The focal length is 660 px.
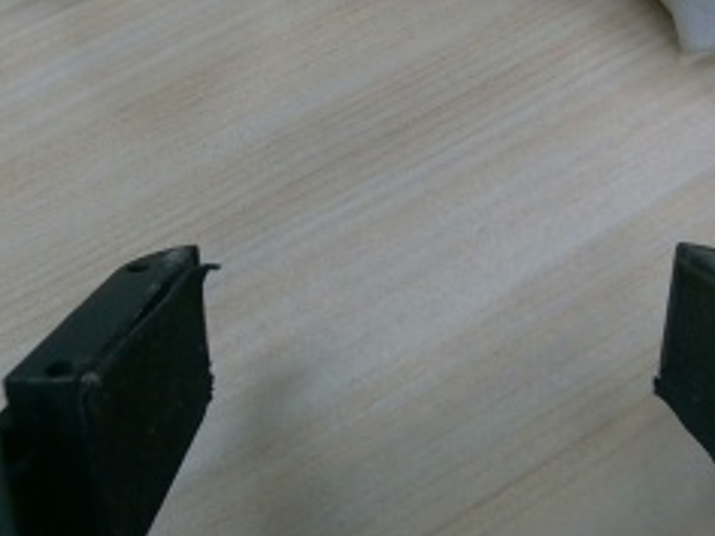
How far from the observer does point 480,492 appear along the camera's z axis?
0.522ft

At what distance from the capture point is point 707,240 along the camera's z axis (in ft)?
0.579

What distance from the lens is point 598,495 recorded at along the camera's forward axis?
0.157m

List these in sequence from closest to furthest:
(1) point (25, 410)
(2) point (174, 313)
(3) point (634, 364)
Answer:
(1) point (25, 410) < (2) point (174, 313) < (3) point (634, 364)

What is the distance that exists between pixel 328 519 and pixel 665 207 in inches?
4.81

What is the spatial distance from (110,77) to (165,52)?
0.060 ft

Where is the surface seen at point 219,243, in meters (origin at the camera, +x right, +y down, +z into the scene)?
(-0.038, -0.007, 0.184)

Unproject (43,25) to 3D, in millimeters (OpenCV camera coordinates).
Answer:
(-101, -78, 211)

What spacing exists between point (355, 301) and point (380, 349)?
1.5 centimetres

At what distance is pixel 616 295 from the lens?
0.567ft

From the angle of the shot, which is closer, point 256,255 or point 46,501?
point 46,501

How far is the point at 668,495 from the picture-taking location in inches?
6.14

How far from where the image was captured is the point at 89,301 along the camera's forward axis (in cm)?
8.8

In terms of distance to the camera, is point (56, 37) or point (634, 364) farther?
point (56, 37)

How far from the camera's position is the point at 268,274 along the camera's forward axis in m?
0.181

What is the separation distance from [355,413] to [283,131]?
84 millimetres

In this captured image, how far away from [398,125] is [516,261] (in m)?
0.053

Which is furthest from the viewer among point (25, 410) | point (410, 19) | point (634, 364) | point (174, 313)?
point (410, 19)

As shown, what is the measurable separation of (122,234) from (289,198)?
4.7 cm

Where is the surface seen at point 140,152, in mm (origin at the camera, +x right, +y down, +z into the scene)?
(-63, -34, 194)

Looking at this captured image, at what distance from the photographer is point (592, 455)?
160 mm

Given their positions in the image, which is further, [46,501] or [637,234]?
[637,234]

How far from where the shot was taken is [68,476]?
0.073 metres
